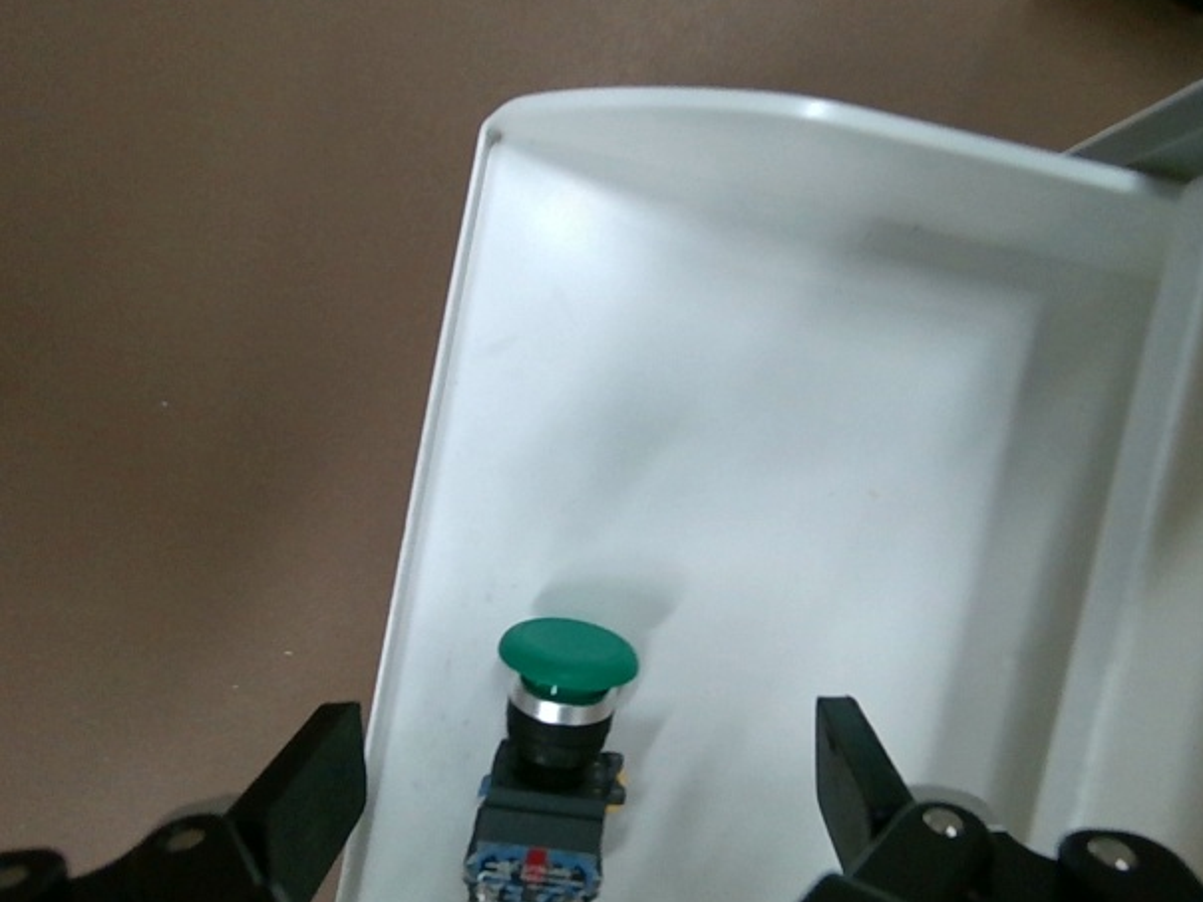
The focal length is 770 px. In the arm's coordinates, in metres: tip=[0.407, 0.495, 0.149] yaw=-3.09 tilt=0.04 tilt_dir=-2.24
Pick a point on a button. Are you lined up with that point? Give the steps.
Button: pixel (559, 751)
Spot straight below the gripper: (594, 647)
Gap right in the picture ≈ -0.009 m
Gap up in the picture ≈ -0.027 m
Picture right, in the arm's axes = (cos(yaw), sin(yaw)) = (cos(-3.09), sin(-3.09)) = (-0.999, -0.052)
Picture up, in the arm's axes = (-sin(yaw), cos(yaw)) = (0.052, -0.999)
Move = gap right × picture right + gap up × picture up = -0.009 × (-0.999, -0.052) + (-0.027) × (0.052, -0.999) = (0.008, 0.027) m
Goal = tip + move = (0.407, 0.495) + (0.008, 0.027) = (0.415, 0.522) m
Length of the move = √(0.008² + 0.027²) = 0.028 m
Lined up (within 0.02 m)? 0.028 ≥ 0.02, so no
